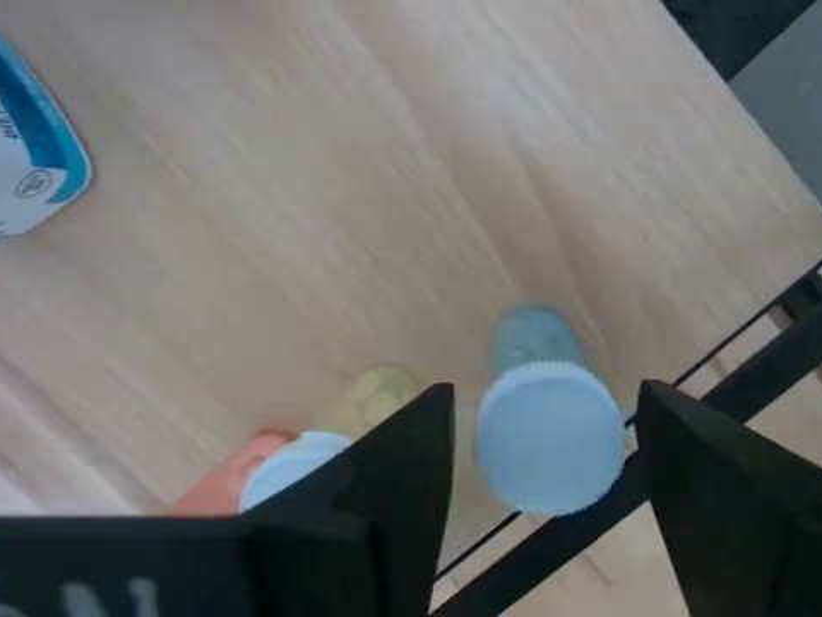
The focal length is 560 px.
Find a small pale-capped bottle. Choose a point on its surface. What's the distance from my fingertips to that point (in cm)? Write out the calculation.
Where the fingertips would meet: at (546, 406), depth ≈ 10.9 cm
Small pale-capped bottle: at (547, 427), depth ≈ 9.1 cm
Forward = object depth − fingertip depth = 9.1 − 10.9 = -1.8 cm
Right of the fingertips ≈ -0.2 cm
Down from the fingertips ≈ 0.0 cm
Total distance = √(forward² + right² + down²) = √((-1.8)² + (-0.2)² + 0.0²) = 1.8 cm
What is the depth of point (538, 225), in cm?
14.7
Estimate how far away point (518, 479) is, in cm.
9.2
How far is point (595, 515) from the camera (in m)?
0.126
